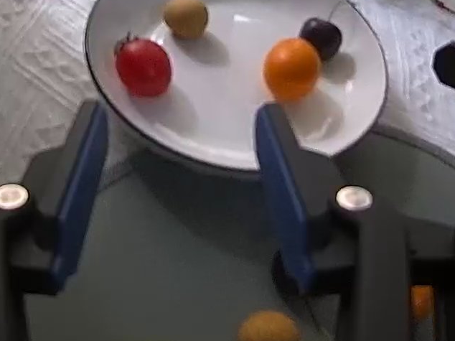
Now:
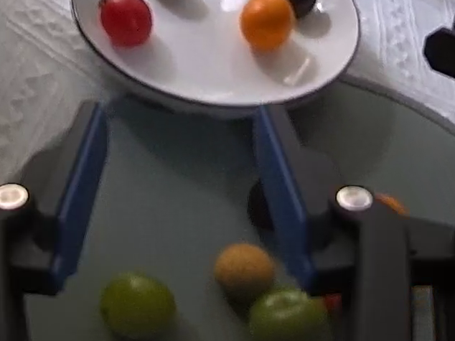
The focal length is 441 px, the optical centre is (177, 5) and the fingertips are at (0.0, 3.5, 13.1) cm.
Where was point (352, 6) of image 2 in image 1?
[377, 47]
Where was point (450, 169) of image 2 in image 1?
out of view
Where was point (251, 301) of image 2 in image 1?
out of view
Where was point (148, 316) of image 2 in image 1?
out of view
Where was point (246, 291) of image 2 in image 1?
out of view
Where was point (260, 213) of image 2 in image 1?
[281, 269]
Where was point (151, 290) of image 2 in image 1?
out of view
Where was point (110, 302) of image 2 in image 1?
out of view
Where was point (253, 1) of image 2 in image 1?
[277, 49]
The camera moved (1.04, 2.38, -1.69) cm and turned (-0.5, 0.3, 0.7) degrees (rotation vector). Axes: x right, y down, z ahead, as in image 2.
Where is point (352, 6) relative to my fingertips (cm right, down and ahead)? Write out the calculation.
In image 1: (377, 47)
Lens distortion: too large to triangulate
Estimated depth ~ 26.5 cm
Right of the camera ~ 11.2 cm
Down from the camera ~ 0.0 cm
Offset = (right, down, depth) - fingertips = (11.2, 0.0, 26.5) - (0.0, 3.5, 13.1) = (11.2, -3.5, 13.4) cm
Between the fingers? no
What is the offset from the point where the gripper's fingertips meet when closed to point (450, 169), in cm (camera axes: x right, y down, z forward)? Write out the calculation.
In image 1: out of view, so can't triangulate
Estimated depth ~ 21.0 cm
Right of the camera ~ 16.1 cm
Down from the camera ~ 9.7 cm
Offset = (right, down, depth) - fingertips = (16.1, 9.7, 21.0) - (0.0, 3.5, 13.1) = (16.1, 6.2, 7.9) cm
Between the fingers? no
